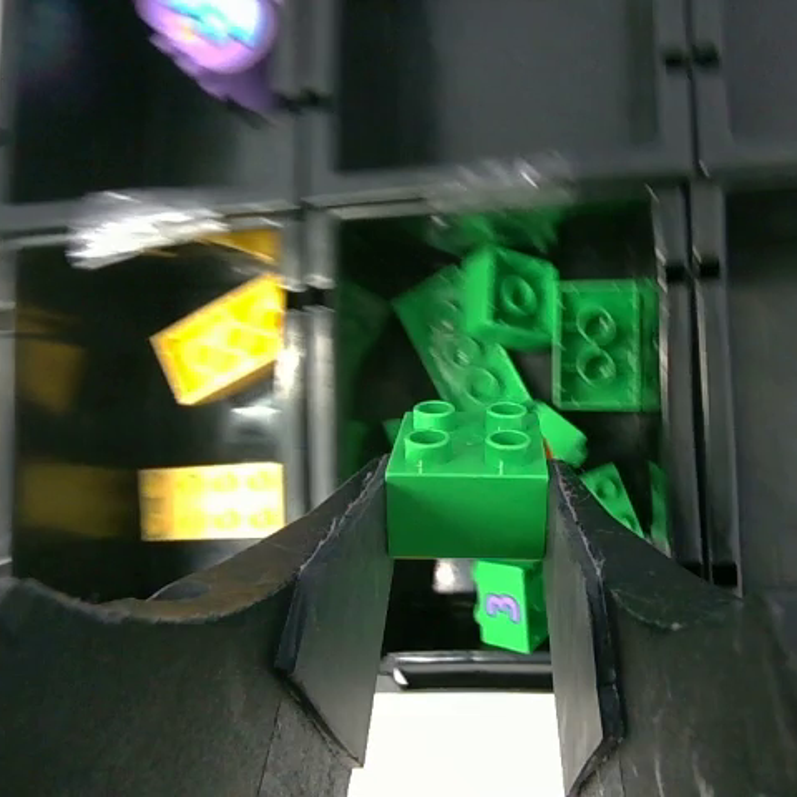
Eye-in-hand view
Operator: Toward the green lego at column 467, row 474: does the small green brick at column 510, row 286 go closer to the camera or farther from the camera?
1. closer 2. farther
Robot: 1
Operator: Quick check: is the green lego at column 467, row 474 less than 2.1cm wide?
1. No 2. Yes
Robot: 1
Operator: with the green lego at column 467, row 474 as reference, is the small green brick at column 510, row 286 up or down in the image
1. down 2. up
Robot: 2
